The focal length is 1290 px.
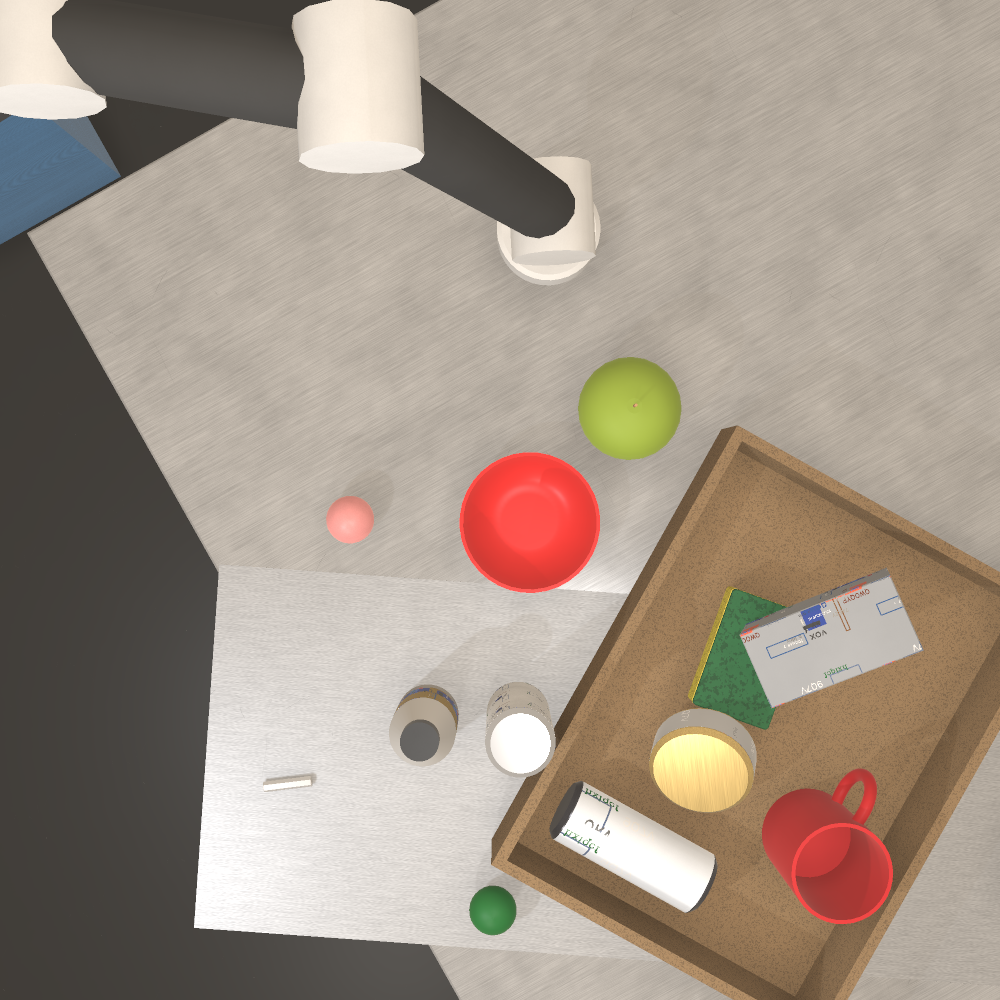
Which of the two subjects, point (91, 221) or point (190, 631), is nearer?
point (91, 221)

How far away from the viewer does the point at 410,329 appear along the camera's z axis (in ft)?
3.58

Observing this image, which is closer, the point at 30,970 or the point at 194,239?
the point at 194,239

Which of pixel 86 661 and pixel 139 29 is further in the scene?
pixel 86 661

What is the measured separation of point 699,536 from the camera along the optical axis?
1091 millimetres

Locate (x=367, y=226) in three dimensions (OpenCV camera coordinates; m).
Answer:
(-0.112, -0.232, 1.092)

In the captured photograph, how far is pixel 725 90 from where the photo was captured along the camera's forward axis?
1090mm

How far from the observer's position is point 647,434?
3.354ft

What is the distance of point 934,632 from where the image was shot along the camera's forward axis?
1092 mm

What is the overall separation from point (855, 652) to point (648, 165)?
0.44 meters

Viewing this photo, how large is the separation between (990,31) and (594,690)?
2.128ft

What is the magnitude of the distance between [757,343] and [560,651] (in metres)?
0.31

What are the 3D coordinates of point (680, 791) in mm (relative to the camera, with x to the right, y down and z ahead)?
(148, 239, 1057)

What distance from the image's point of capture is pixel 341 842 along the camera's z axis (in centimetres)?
109.7

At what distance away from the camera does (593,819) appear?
1042 millimetres

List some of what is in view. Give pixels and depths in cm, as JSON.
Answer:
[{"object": "bowl", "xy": [529, 522], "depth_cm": 109.0}, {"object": "ball", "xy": [350, 519], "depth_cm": 105.5}]

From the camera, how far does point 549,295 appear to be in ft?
3.58

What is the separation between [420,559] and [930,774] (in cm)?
46.4
